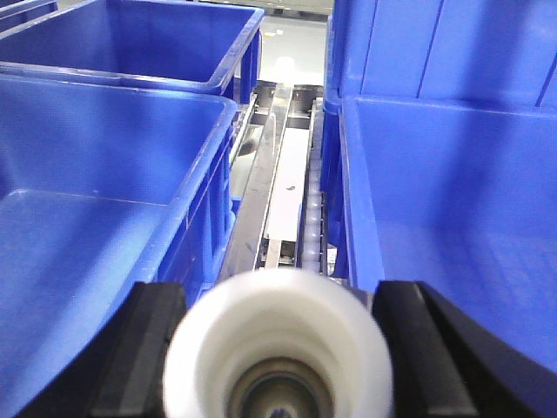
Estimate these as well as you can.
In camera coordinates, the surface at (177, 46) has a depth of 92.2 centimeters.
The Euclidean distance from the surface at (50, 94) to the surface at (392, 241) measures 43.7 centimeters.
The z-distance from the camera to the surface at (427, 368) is 8.0 centimeters.
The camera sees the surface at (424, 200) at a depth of 52.4 centimeters.
